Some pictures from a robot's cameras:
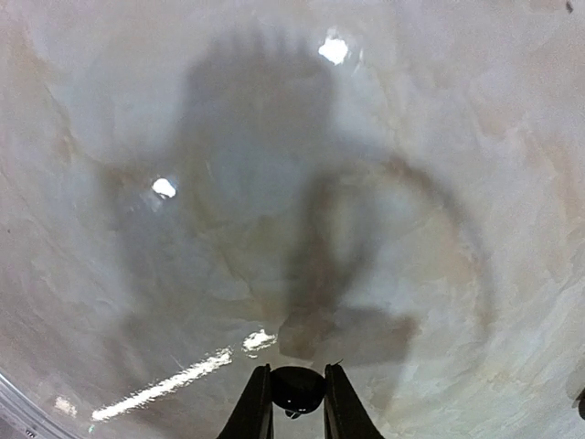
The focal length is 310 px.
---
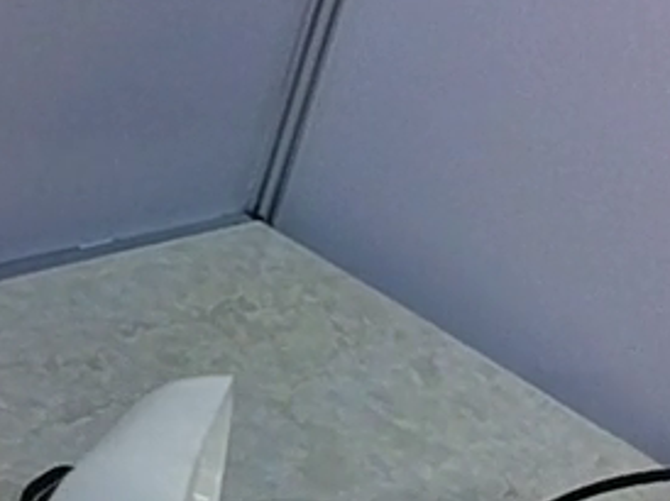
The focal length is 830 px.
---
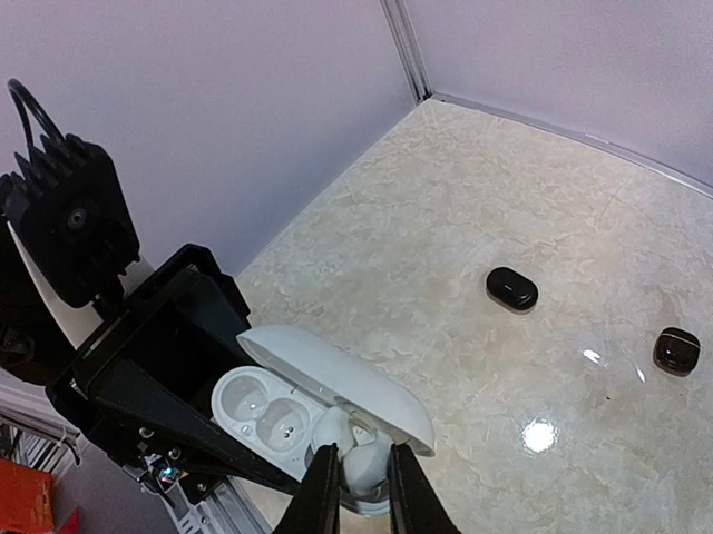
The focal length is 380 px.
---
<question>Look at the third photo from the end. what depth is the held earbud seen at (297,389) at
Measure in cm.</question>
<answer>Maybe 8.7 centimeters.</answer>
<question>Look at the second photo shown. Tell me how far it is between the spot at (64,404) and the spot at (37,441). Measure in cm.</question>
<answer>About 5.2 centimeters apart.</answer>
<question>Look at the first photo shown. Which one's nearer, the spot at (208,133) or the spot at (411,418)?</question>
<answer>The spot at (208,133), I think.</answer>
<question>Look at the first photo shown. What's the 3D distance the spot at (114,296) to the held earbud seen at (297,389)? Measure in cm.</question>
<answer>It comes to 7.1 centimeters.</answer>
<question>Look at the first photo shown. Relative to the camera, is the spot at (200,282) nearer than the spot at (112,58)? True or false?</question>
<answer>False.</answer>
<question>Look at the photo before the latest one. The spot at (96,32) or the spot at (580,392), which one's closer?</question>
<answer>The spot at (96,32) is nearer.</answer>
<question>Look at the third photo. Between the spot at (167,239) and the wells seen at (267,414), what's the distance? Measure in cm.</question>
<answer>Roughly 54.0 centimeters.</answer>
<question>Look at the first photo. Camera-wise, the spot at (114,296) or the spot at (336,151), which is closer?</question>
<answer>The nearer one is the spot at (336,151).</answer>
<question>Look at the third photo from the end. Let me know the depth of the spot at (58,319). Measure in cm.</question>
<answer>Approximately 10.4 centimeters.</answer>
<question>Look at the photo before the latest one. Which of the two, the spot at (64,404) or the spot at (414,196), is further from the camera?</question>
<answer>Farther: the spot at (414,196)</answer>
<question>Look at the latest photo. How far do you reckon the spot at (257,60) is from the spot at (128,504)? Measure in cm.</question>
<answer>It comes to 72.4 centimeters.</answer>
